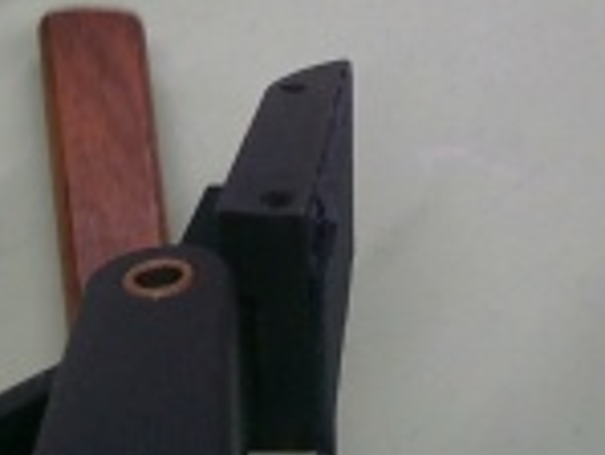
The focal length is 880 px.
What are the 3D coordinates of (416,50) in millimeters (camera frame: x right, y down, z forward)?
(23, -35, 171)

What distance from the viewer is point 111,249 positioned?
13.0cm

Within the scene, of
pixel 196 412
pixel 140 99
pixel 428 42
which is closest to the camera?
pixel 196 412

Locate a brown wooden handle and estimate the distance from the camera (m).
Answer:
(95, 144), 0.136 m

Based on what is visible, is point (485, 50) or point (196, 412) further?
point (485, 50)

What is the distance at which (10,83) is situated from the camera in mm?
148

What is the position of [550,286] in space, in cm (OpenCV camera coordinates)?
(4.4, 1.0, 15.4)

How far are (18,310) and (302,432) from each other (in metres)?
0.07

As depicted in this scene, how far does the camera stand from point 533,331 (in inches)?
5.89

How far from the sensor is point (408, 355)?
143 mm

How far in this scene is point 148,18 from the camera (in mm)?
159

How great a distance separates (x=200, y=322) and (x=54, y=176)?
7.6cm

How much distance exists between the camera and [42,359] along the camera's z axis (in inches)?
5.15

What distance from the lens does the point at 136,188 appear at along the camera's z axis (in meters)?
0.13

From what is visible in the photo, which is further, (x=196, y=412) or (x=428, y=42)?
(x=428, y=42)

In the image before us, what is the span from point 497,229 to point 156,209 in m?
0.06

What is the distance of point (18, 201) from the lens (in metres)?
0.14

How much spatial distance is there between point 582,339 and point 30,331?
0.09 meters
